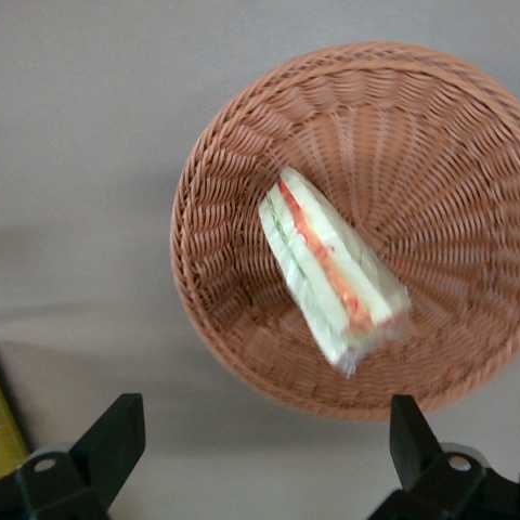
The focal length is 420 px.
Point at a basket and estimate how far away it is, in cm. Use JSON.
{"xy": [425, 154], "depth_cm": 32.4}
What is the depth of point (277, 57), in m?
0.318
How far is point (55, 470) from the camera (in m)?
0.102
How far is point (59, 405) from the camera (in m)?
0.444
